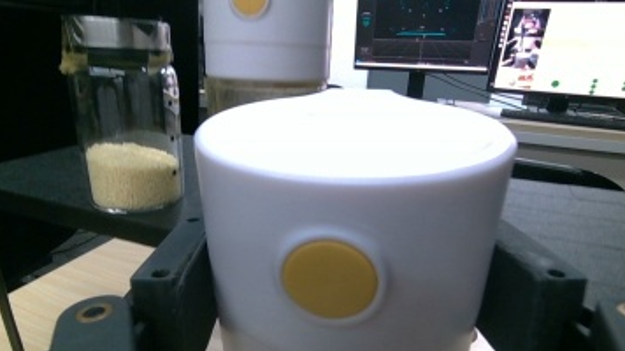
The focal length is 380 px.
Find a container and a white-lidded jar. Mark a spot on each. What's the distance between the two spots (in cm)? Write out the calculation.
Container: at (116, 53), depth ~ 19.3 cm
White-lidded jar: at (355, 176), depth ~ 5.3 cm
Gap across the image ~ 12.8 cm
Depth gap = 19.3 - 5.3 = 14.0 cm
Total distance = sqrt(gap across the image**2 + depth gap**2) = sqrt(12.8**2 + 14.0**2) = 19.0 cm
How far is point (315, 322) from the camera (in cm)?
6.3
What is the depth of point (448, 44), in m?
1.630
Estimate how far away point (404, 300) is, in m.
0.061
